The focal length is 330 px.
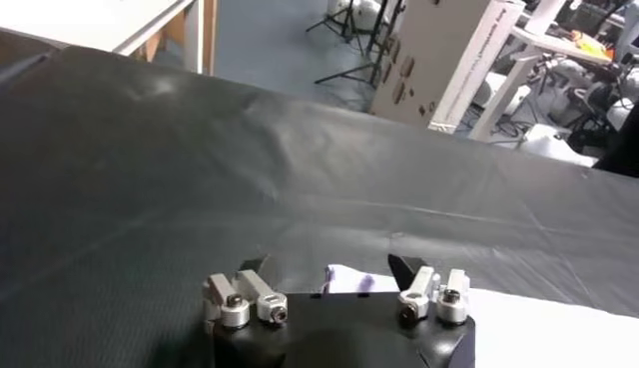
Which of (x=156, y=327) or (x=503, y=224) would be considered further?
(x=503, y=224)

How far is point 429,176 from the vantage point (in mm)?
352

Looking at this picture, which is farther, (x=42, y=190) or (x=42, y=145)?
(x=42, y=145)

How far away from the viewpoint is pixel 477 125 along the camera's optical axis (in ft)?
4.734

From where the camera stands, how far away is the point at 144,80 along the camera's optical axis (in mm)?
346

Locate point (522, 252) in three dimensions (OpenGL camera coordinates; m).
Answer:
(0.188, -0.063, -0.302)

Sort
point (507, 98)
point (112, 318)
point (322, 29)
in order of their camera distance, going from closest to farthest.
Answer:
point (112, 318) < point (507, 98) < point (322, 29)

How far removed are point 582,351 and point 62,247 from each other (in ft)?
1.255

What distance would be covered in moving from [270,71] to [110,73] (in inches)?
76.97

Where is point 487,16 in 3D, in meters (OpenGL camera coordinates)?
(0.498, 0.498, -0.964)

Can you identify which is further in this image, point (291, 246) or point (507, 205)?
point (507, 205)

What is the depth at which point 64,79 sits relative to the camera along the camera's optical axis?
315 mm

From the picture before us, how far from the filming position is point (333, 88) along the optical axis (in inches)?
87.64

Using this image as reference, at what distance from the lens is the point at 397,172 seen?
342mm

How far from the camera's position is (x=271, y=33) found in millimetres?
2688

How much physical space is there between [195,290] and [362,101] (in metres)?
2.098

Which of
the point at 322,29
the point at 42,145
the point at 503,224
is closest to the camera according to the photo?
the point at 42,145

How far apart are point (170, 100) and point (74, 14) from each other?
0.797ft

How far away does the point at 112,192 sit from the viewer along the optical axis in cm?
23.8

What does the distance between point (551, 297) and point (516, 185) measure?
0.493ft

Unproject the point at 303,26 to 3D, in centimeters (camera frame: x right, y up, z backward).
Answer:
(-15.6, 145.1, -300.3)

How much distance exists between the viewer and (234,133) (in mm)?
321

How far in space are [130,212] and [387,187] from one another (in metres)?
0.220
